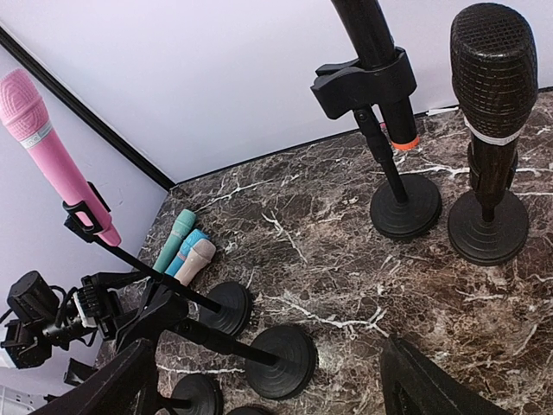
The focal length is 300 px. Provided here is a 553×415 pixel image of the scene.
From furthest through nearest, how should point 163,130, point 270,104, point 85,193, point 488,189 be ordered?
1. point 163,130
2. point 270,104
3. point 85,193
4. point 488,189

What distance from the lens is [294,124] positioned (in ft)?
2.09

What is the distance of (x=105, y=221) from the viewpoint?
0.31 m

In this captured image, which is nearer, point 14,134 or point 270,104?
point 14,134

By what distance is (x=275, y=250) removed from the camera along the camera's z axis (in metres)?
0.51

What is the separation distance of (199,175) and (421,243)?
70.2 centimetres

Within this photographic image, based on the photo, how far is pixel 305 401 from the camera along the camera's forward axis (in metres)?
0.32

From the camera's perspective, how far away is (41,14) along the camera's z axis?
1.582 feet

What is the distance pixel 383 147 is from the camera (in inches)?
12.48

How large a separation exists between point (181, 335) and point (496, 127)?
0.29 meters

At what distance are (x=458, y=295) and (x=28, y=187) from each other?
0.95 meters

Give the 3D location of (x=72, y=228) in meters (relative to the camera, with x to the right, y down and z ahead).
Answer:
(-0.225, 0.024, 0.288)

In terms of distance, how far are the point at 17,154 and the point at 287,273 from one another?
2.539 ft

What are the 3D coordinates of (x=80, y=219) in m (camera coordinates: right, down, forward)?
(-0.209, 0.012, 0.285)

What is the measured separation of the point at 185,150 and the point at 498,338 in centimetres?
82.8

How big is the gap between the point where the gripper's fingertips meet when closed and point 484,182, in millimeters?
202

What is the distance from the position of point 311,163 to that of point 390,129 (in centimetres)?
30.4

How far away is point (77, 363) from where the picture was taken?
11.84 inches

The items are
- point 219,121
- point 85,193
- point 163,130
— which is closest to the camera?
point 85,193

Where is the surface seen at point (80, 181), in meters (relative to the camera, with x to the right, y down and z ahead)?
(-0.202, -0.028, 0.274)

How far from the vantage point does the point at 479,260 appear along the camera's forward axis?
0.935ft

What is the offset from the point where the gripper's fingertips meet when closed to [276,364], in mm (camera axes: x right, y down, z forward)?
(11, 157, 265)

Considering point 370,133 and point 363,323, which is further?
point 363,323

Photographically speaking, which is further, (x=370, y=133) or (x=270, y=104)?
(x=270, y=104)

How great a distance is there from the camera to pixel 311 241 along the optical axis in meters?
0.48

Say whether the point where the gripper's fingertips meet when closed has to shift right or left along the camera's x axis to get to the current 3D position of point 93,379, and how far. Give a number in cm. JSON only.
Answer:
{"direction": "left", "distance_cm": 4.8}

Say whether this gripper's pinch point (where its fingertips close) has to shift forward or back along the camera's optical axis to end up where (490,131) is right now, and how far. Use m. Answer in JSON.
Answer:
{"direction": "forward", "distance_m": 0.024}
